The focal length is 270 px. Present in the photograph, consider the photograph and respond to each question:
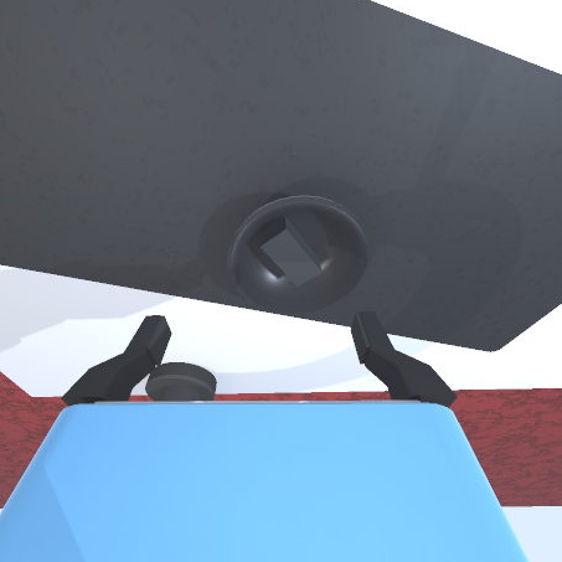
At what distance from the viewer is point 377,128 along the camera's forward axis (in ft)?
0.579

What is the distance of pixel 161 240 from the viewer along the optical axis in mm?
219

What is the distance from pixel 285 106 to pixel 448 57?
0.299 feet

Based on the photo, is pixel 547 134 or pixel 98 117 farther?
pixel 547 134

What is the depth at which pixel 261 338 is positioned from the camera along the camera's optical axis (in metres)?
0.307

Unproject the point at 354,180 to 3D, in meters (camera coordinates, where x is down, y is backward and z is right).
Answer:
(-0.071, -0.197, 0.050)

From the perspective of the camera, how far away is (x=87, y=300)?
259mm

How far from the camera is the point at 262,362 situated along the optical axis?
0.338 meters

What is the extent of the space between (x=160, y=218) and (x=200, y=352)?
17.8 cm

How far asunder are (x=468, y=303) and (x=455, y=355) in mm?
94

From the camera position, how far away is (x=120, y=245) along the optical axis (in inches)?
8.66

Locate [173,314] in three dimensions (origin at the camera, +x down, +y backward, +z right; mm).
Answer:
(36, -276, -116)

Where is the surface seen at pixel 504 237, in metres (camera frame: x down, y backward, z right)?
(-0.035, -0.234, 0.181)

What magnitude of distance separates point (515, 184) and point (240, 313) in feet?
0.810

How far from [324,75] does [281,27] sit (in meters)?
0.032

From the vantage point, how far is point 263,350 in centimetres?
32.2

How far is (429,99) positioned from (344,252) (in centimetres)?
10.8

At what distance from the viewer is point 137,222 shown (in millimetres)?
208

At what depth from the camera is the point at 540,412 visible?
6.141 ft
